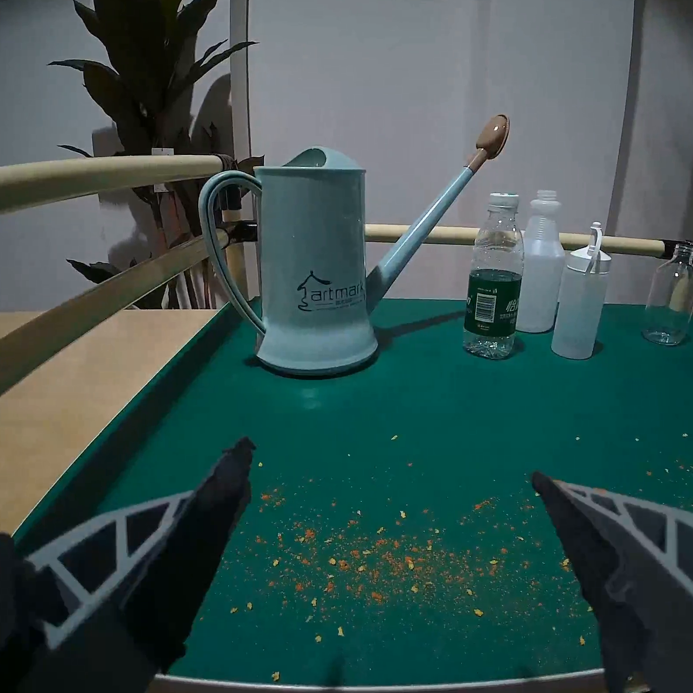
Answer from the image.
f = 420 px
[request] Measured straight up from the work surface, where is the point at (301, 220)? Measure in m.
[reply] 0.157
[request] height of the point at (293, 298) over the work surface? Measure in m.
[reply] 0.082
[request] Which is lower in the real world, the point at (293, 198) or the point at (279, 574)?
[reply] point at (279, 574)
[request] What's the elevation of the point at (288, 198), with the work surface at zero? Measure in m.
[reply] 0.177
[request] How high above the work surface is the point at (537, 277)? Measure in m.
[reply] 0.080
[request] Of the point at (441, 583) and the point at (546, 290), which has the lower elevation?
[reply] point at (441, 583)
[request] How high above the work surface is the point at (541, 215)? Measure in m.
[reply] 0.156
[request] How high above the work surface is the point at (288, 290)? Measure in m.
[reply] 0.090
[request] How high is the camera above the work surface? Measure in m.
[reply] 0.209
